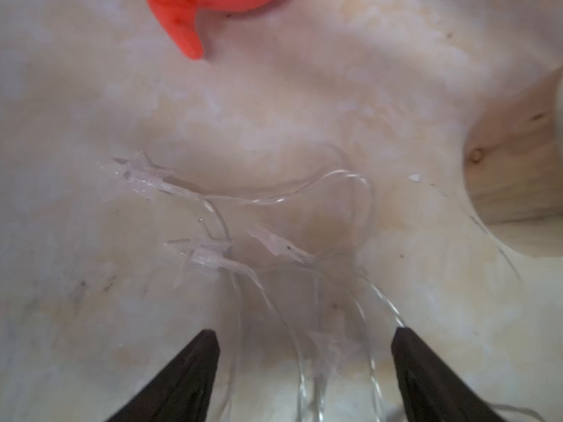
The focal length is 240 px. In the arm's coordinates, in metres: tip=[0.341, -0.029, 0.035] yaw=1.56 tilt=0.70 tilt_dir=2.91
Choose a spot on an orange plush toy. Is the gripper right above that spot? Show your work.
Orange plush toy: pixel (173, 9)
Going straight down, the gripper lands at: (295, 325)
Offset right in the image ≈ -0.061 m
Offset up in the image ≈ 0.134 m
Image right, in the arm's axes = (cos(yaw), sin(yaw)) = (cos(1.56), sin(1.56)) = (0.011, 1.000)
Image up, in the arm's axes = (-sin(yaw), cos(yaw)) = (-1.000, 0.011)
Move = offset right × image right + offset up × image up = -0.061 × (0.011, 1.000) + 0.134 × (-1.000, 0.011) = (-0.135, -0.060) m
New position = tip + move = (0.341, -0.029) + (-0.135, -0.060) = (0.206, -0.089) m
Length of the move = √((-0.135)² + (-0.060)²) = 0.148 m
Lined up (within 0.02 m)? 0.148 ≥ 0.02, so no
